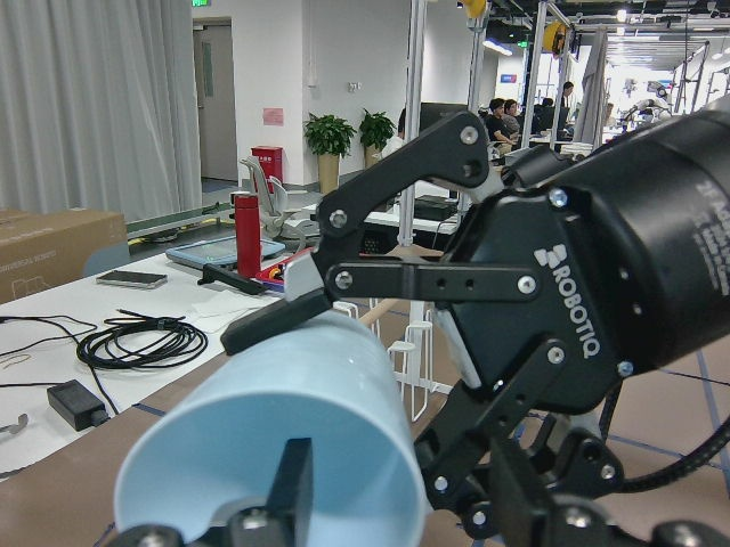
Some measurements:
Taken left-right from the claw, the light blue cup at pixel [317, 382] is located 2.5 cm to the left.
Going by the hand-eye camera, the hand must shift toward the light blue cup up.
